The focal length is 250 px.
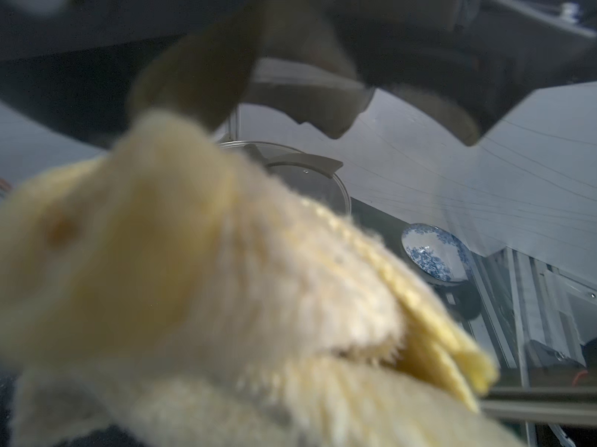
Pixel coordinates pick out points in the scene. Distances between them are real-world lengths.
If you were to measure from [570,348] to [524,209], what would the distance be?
0.216m

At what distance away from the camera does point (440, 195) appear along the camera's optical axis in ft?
1.768

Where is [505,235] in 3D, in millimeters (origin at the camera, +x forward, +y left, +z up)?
(528, -409, -22)

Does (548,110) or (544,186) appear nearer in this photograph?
(548,110)

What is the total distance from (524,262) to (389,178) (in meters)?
0.296

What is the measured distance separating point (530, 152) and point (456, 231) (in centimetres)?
18.3

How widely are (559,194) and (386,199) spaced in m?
0.278

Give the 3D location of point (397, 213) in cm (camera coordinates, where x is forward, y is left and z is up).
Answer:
(60.1, -22.7, 2.2)

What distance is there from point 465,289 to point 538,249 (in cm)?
20.0

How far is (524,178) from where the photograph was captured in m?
0.463

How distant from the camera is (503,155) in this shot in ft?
1.500

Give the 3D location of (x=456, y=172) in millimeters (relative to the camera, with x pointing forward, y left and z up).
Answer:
(503, -304, 93)

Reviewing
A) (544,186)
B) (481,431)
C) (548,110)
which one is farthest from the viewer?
(544,186)

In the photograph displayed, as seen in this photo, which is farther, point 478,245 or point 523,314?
point 478,245

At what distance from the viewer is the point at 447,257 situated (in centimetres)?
44.9

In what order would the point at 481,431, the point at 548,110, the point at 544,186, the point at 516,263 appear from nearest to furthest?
1. the point at 481,431
2. the point at 548,110
3. the point at 544,186
4. the point at 516,263

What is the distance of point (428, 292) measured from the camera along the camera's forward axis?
64 millimetres

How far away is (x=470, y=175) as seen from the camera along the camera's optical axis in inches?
19.54

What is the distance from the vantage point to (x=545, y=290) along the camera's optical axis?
48.1cm

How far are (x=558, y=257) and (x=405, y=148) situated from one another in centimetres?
34.7

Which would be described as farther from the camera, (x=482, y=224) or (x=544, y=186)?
(x=482, y=224)

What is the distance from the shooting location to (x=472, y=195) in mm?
513

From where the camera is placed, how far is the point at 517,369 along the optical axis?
0.370 metres
